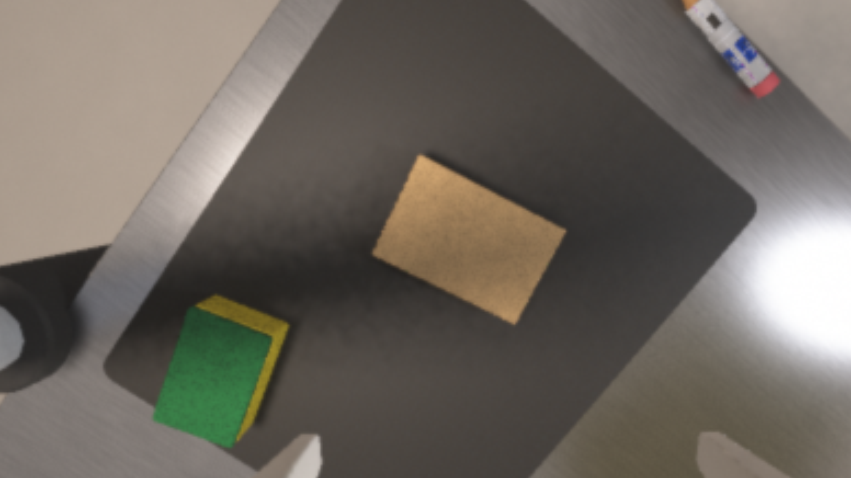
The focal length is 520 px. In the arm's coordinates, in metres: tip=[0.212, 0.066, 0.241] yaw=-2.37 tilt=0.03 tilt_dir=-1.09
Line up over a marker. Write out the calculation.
Marker: at (727, 38)
Spot straight below the gripper: (477, 263)
Error right in the image ≈ 0.163 m
Error up in the image ≈ 0.149 m
Image right, in the arm's axes = (cos(yaw), sin(yaw)) = (cos(-2.37), sin(-2.37)) = (-0.717, -0.697)
Image up, in the arm's axes = (-sin(yaw), cos(yaw)) = (0.697, -0.717)
Move = error right * image right + error up * image up = 0.163 * (-0.717, -0.697) + 0.149 * (0.697, -0.717) = (-0.013, -0.220) m
Goal = tip + move = (0.212, 0.066) + (-0.013, -0.220) = (0.199, -0.154) m
Length of the move = sqrt((-0.013)^2 + (-0.220)^2) = 0.220 m
Lined up before moving (within 0.02 m)? 0.220 >= 0.02, so no
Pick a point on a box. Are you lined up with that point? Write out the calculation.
Box: at (468, 240)
Spot straight below the gripper: (477, 263)
Error right in the image ≈ -0.007 m
Error up in the image ≈ 0.016 m
Image right, in the arm's axes = (cos(yaw), sin(yaw)) = (cos(-2.37), sin(-2.37)) = (-0.717, -0.697)
Image up, in the arm's axes = (-sin(yaw), cos(yaw)) = (0.697, -0.717)
Move = error right * image right + error up * image up = -0.007 * (-0.717, -0.697) + 0.016 * (0.697, -0.717) = (0.016, -0.007) m
Goal = tip + move = (0.212, 0.066) + (0.016, -0.007) = (0.228, 0.059) m
Length of the move = sqrt(0.016^2 + (-0.007)^2) = 0.017 m
Lined up (within 0.02 m)? 0.017 < 0.02, so yes
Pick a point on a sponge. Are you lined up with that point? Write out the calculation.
Sponge: at (220, 371)
Spot straight below the gripper: (477, 263)
Error right in the image ≈ -0.177 m
Error up in the image ≈ -0.072 m
Image right, in the arm's axes = (cos(yaw), sin(yaw)) = (cos(-2.37), sin(-2.37)) = (-0.717, -0.697)
Image up, in the arm's axes = (-sin(yaw), cos(yaw)) = (0.697, -0.717)
Move = error right * image right + error up * image up = -0.177 * (-0.717, -0.697) + (-0.072) * (0.697, -0.717) = (0.077, 0.175) m
Goal = tip + move = (0.212, 0.066) + (0.077, 0.175) = (0.289, 0.241) m
Length of the move = sqrt(0.077^2 + 0.175^2) = 0.191 m
Lined up (within 0.02 m)? 0.191 >= 0.02, so no
